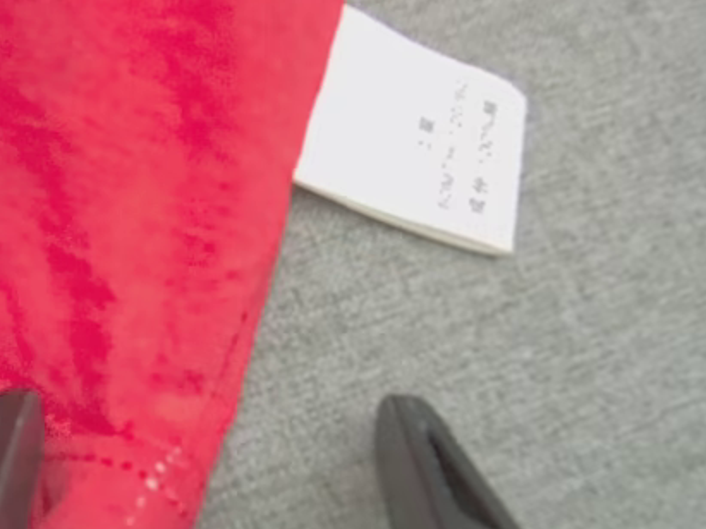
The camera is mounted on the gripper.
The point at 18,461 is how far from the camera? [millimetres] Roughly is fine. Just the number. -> 82
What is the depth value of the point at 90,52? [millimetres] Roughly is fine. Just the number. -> 104
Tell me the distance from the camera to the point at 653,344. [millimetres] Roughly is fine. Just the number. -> 127
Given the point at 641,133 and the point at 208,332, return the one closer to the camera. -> point at 208,332
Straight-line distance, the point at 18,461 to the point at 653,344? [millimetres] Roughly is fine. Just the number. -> 89
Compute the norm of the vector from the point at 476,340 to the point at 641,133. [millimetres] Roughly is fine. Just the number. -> 45
